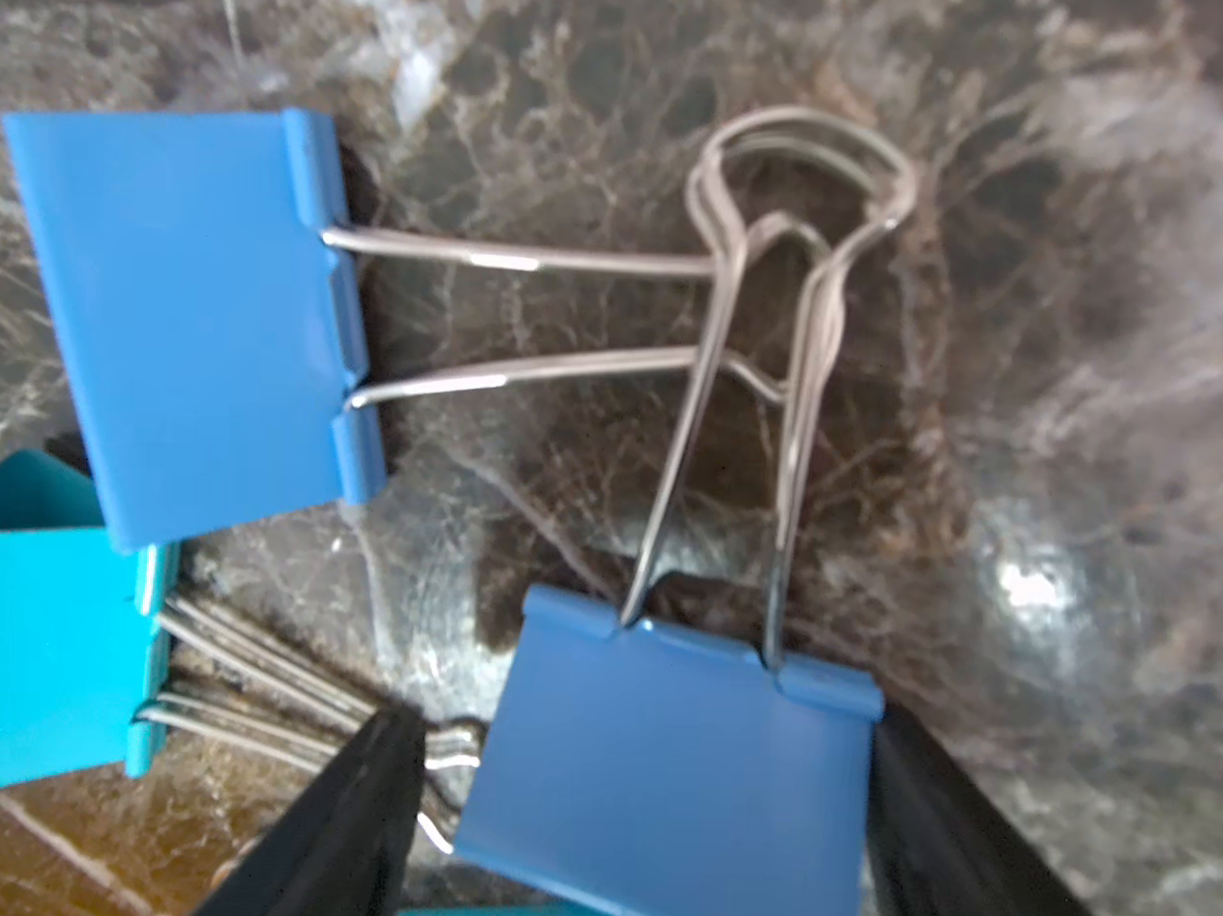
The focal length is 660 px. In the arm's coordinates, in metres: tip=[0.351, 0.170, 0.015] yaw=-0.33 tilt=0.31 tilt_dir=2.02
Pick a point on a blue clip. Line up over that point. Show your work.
Blue clip: at (202, 292)
Where the gripper would land: (633, 749)
Offset right in the image ≈ -0.055 m
Offset up in the image ≈ 0.061 m
Image right, in the arm's axes = (cos(yaw), sin(yaw)) = (cos(-0.33), sin(-0.33)) = (0.946, -0.324)
Image up, in the arm's axes = (-sin(yaw), cos(yaw)) = (0.324, 0.946)
Move = offset right × image right + offset up × image up = -0.055 × (0.946, -0.324) + 0.061 × (0.324, 0.946) = (-0.032, 0.076) m
Target = tip + move = (0.351, 0.170) + (-0.032, 0.076) = (0.319, 0.246) m
Length of the move = √((-0.032)² + 0.076²) = 0.082 m
Already lined up (within 0.02 m)? 0.082 ≥ 0.02, so no
